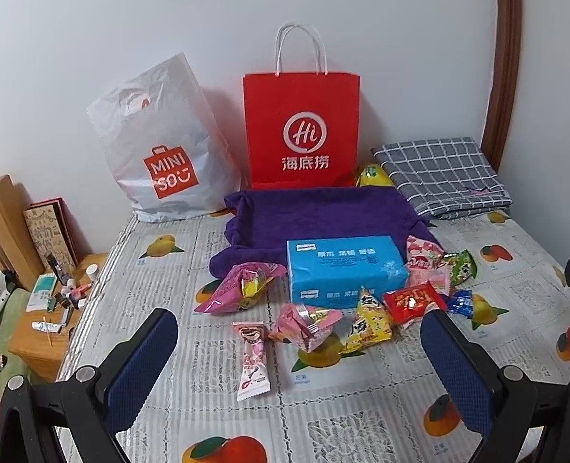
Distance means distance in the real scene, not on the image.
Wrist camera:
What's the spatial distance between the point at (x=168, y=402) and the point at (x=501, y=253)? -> 59.3 centimeters
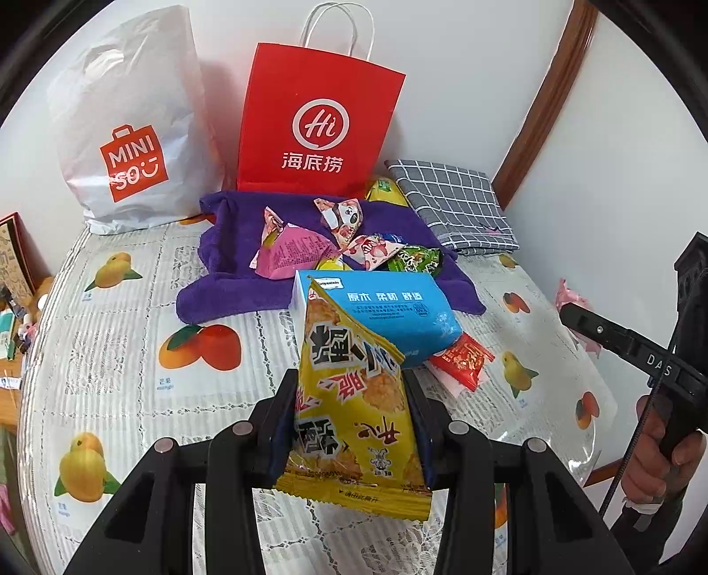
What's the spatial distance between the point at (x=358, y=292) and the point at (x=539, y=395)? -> 29.1 centimeters
